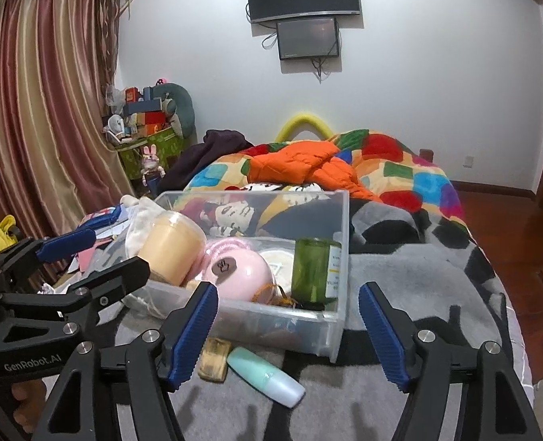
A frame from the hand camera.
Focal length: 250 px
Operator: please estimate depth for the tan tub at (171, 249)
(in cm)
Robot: around 22.3 centimeters
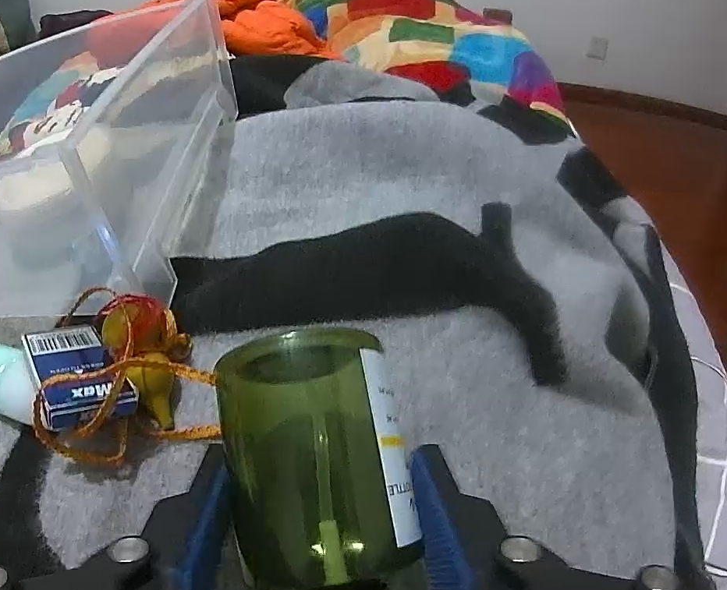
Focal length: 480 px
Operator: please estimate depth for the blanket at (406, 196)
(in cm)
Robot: around 20.3 centimeters
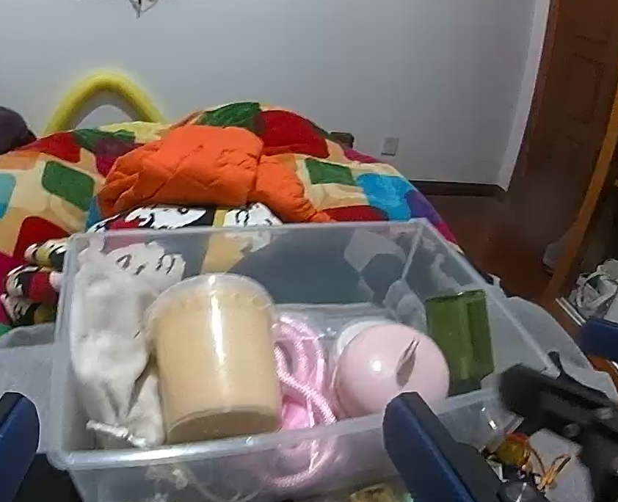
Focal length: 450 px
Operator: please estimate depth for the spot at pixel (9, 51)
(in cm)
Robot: around 126.6 centimeters
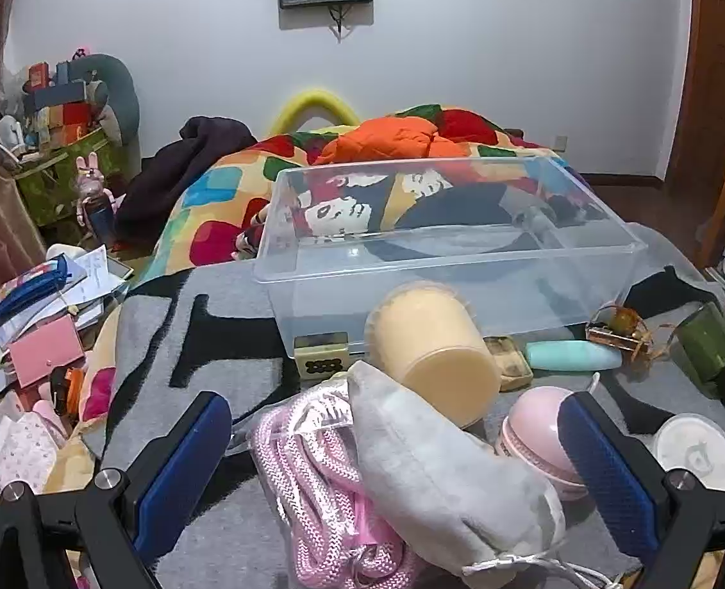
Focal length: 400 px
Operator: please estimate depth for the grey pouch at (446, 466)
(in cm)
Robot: around 11.7 centimeters
